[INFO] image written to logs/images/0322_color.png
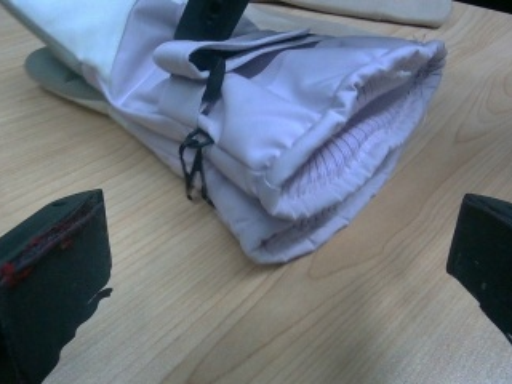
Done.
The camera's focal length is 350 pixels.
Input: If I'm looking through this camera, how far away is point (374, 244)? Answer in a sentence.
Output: It's 5.9 in away.
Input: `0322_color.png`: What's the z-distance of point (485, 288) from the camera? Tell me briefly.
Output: Estimated at 3.1 in.
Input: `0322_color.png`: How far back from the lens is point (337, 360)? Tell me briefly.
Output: 4.6 in.
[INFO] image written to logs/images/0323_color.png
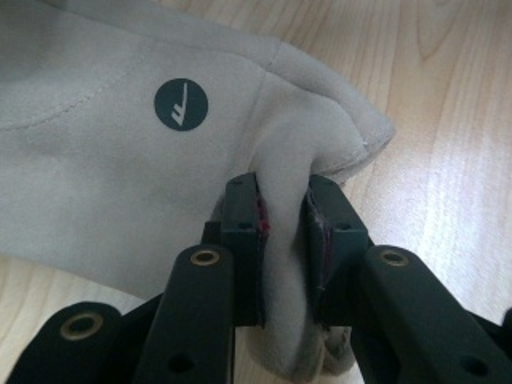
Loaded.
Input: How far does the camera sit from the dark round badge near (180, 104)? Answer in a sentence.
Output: It's 5.1 in away.
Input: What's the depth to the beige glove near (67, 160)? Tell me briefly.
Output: Somewhere near 4.9 in.
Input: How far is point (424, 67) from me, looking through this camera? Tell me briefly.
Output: Maybe 5.7 in.
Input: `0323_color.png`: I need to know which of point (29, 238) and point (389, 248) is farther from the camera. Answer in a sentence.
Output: The more distant is point (29, 238).
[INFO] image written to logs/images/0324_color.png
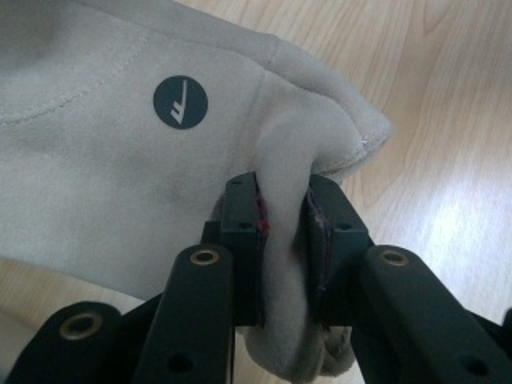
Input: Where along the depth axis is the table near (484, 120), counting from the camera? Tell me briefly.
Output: Approximately 8.2 in.
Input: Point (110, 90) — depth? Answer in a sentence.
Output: It's roughly 5.6 in from the lens.
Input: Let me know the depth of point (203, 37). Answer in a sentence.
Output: It's about 5.9 in away.
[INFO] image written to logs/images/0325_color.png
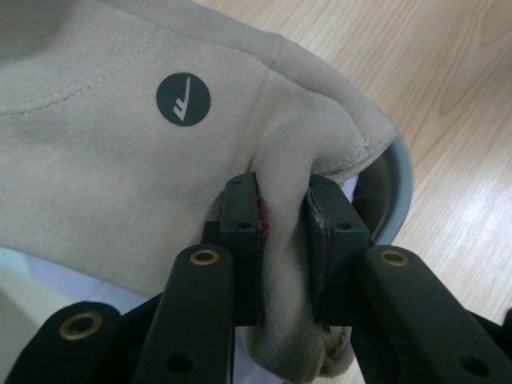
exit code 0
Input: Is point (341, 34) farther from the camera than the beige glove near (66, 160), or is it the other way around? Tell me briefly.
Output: Farther: point (341, 34)
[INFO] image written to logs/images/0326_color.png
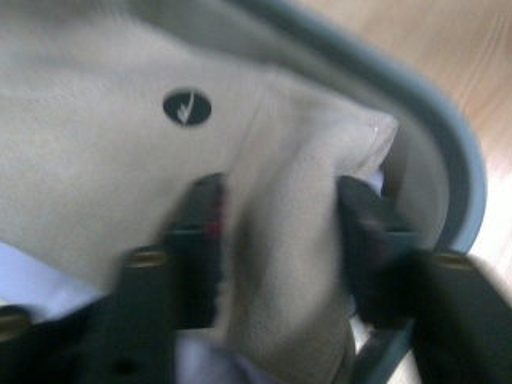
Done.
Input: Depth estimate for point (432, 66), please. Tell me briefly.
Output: About 8.2 in from the camera.
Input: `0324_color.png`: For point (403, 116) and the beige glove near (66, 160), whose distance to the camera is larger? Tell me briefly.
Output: Point (403, 116), by depth.
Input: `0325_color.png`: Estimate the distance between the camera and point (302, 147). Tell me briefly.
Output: 4.2 in from the camera.
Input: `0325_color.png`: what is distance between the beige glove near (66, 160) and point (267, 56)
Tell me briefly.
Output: 3.4 in or so.
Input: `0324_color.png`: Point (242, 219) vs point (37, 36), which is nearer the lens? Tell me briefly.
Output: Looks like point (242, 219).
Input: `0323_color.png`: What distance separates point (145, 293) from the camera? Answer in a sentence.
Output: Point (145, 293) sits about 4.0 in away.
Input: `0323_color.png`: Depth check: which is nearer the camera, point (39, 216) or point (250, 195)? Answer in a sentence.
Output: Point (250, 195) is nearer.
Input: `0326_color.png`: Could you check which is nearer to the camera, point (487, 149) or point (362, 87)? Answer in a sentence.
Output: It looks like point (362, 87) is nearer.
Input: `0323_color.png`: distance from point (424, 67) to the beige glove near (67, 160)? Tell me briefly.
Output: Roughly 5.7 in in a straight line.
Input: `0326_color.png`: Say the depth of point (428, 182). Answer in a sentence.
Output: Point (428, 182) sits about 4.0 in away.
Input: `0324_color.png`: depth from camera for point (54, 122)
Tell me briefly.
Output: Around 5.4 in.
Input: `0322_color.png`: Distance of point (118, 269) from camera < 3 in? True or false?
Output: false
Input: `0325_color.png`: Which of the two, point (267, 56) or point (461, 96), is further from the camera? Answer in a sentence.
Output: My answer is point (461, 96).
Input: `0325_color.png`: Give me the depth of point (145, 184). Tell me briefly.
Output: Somewhere near 5.1 in.
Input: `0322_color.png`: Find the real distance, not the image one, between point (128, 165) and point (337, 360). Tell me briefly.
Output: Somewhere around 5.4 in.
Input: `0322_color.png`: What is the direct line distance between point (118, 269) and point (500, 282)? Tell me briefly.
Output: Around 5.0 in, point to point.
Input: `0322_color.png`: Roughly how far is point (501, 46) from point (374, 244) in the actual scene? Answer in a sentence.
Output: I get 9.9 in.
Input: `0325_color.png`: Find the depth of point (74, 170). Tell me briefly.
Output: Approximately 5.1 in.
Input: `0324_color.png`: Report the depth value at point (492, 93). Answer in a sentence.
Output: It's roughly 8.3 in from the lens.
